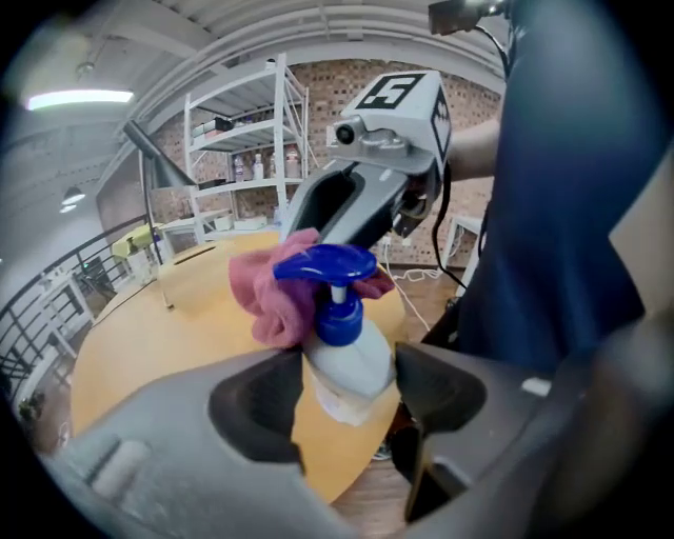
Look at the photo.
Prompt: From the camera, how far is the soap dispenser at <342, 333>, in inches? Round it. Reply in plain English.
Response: From the lens, the soap dispenser at <342, 333> is about 3 inches away.

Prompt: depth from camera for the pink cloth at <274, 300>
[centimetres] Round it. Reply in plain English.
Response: In camera coordinates, the pink cloth at <274, 300> has a depth of 7 centimetres.

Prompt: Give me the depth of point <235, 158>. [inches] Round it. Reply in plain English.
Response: The estimated depth of point <235, 158> from the camera is 52 inches.

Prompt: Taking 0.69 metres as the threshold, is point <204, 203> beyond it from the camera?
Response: Yes

